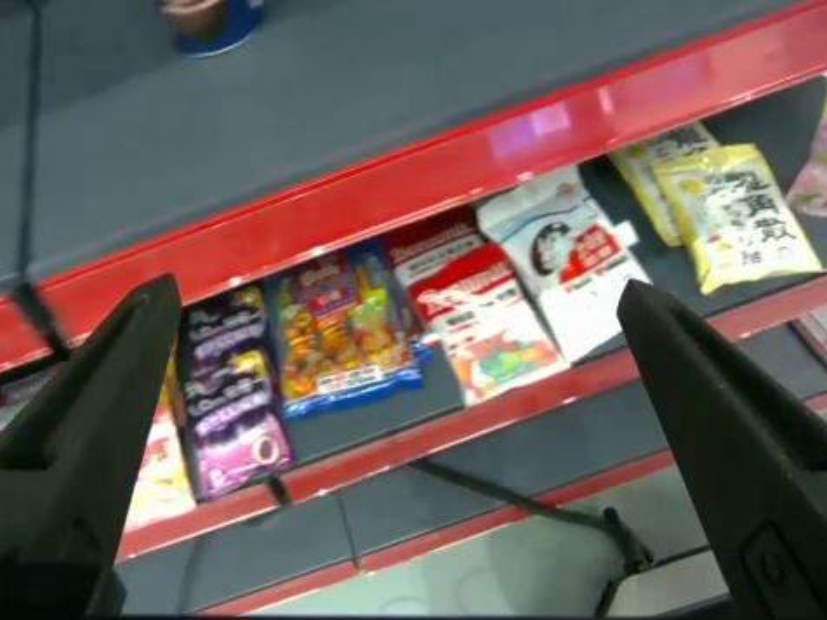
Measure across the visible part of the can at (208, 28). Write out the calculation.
Actual size ≈ 5.0 cm
Edges: (174, 28), (254, 28)
Size in pixels = 254 − 174 = 80 px
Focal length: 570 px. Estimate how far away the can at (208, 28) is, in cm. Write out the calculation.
Depth = focal length × actual size / size in pixels = 570 × 5.0 / 80 = 35.6 cm
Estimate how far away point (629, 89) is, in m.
0.293
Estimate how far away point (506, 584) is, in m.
0.990
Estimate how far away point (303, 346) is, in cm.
67.8
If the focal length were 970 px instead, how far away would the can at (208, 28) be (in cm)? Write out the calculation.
Depth = focal length × actual size / size in pixels = 970 × 5.0 / 80 = 60.6 cm
